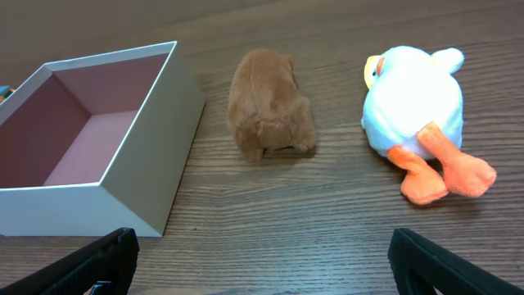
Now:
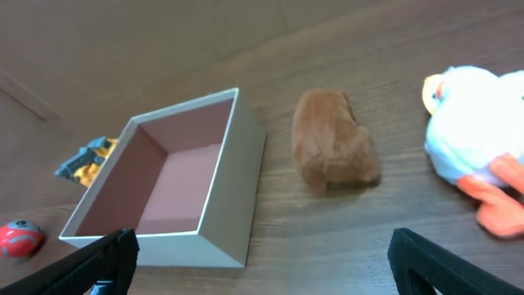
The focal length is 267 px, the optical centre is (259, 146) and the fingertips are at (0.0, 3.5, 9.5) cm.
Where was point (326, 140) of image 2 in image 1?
[263, 99]
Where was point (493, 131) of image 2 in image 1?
[423, 101]
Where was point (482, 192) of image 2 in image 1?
[408, 161]
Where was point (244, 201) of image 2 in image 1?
[169, 164]
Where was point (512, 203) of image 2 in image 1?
[432, 173]
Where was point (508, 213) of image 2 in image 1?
[428, 182]
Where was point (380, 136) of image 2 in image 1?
[320, 110]
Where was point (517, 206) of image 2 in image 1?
[437, 176]
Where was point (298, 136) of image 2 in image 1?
[235, 94]
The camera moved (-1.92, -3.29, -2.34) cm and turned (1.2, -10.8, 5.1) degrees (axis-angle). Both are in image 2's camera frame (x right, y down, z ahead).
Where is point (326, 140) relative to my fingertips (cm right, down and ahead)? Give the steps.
In image 1: (263, 99)
Lens distortion: small
Corrected for the turn = (263, 99) rotated by (-1.2, 10.8, -5.1) degrees = (310, 101)
Parallax in y = 101 - 140 = -39 px
Pixels from centre = 101 - 146 = -45 px
Depth = (focal length · move down - pixels from centre · move ahead) / parallax = (267 · (-3.29) - (-45) · (-2.34)) / (-39) = (-878.43 - 105.3) / (-39) = -983.73 / (-39) = 25.2 cm
Right of the camera = (x - centre x) · depth / focal length = (326 - 259) · 25.2 / 267 = 6.3 cm
Down from the camera = (y - centre y) · depth / focal length = (140 - 146) · 25.2 / 267 = -0.6 cm
Offset = (right, down, depth) - fingertips = (6.3, -0.6, 25.2) - (0.0, 3.5, 9.5) = (6.3, -4.1, 15.7) cm
Would closing now pinch that exact spot? no
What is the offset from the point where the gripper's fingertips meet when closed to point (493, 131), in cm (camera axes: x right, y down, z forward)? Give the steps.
In image 1: (423, 101)
Lens distortion: small
Corrected for the turn = (423, 101) rotated by (-1.2, 10.8, -5.1) degrees = (496, 81)
Parallax in y = 81 - 131 = -50 px
Pixels from centre = 81 - 146 = -65 px
Depth = (focal length · move down - pixels from centre · move ahead) / parallax = (267 · (-3.29) - (-65) · (-2.34)) / (-50) = (-878.43 - 152.1) / (-50) = -1030.53 / (-50) = 20.6 cm
Right of the camera ≈ 18.3 cm
Down from the camera ≈ -1.2 cm
Offset = (right, down, depth) - fingertips = (18.3, -1.2, 20.6) - (0.0, 3.5, 9.5) = (18.3, -4.7, 11.1) cm
Would closing now pinch that exact spot? no
